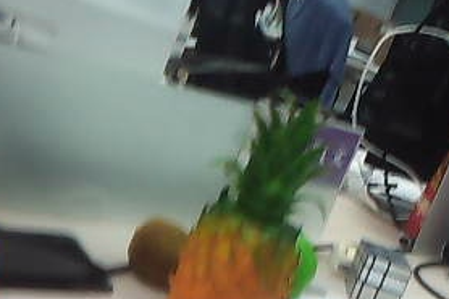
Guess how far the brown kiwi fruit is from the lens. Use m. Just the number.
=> 0.687
